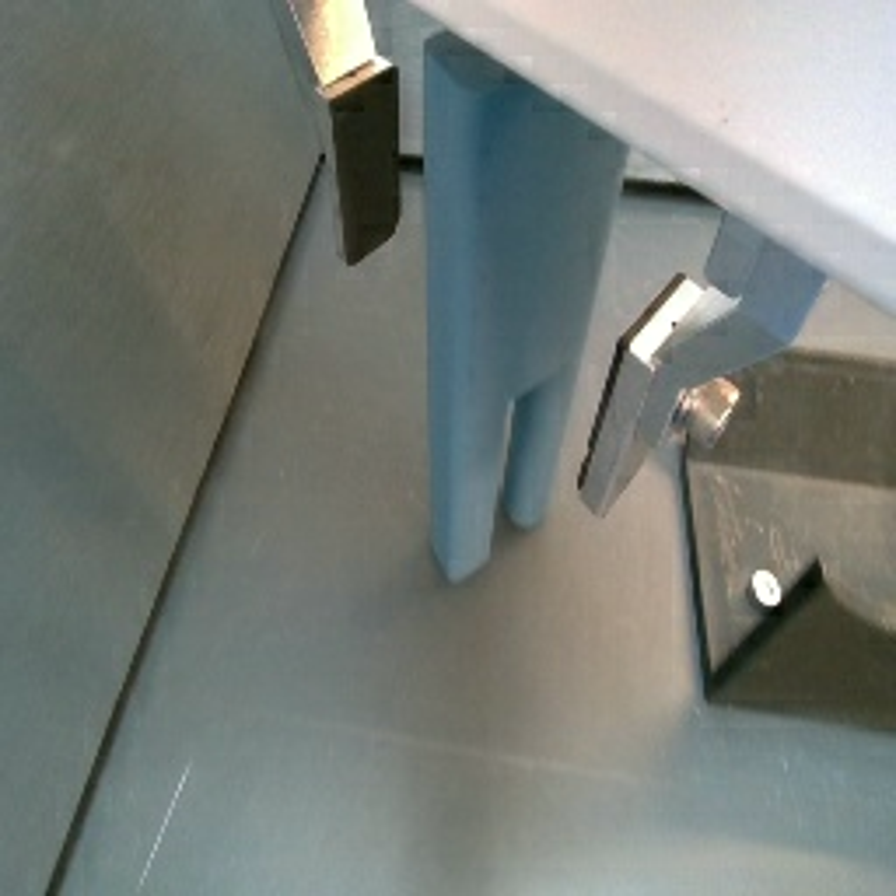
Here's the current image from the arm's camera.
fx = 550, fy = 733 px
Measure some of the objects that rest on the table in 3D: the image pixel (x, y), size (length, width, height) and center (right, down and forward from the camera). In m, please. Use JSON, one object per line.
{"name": "blue plastic stand", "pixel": [523, 194], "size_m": [0.049, 0.016, 0.151], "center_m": [0.018, -0.015, 0.169]}

